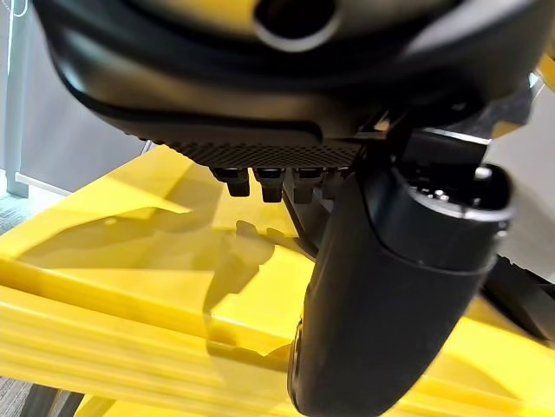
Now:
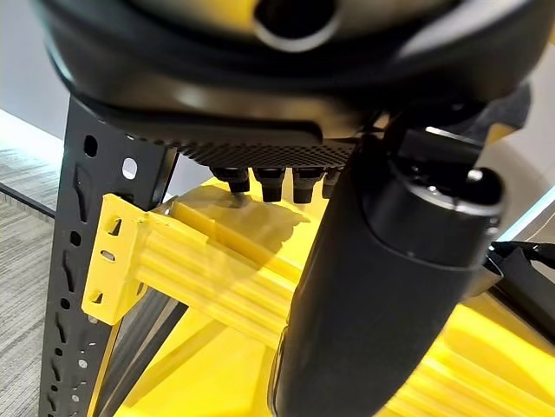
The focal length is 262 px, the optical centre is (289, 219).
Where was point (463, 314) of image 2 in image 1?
hidden
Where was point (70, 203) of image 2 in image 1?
out of view
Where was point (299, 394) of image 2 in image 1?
on the gripper
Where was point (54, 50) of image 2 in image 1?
on the gripper
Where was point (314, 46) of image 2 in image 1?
on the gripper
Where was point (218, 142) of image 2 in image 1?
on the gripper
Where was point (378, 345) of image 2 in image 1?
on the gripper
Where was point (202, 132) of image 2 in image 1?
on the gripper
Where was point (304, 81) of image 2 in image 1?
on the gripper
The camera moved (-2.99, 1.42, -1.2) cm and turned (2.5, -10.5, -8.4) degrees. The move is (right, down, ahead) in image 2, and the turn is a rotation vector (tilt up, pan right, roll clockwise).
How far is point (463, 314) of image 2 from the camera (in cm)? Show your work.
Same point in image 1: hidden, so can't triangulate
Estimated depth ≈ 20.7 cm
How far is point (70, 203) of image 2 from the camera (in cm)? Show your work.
Same point in image 1: out of view, so can't triangulate
Estimated depth ≈ 15.8 cm
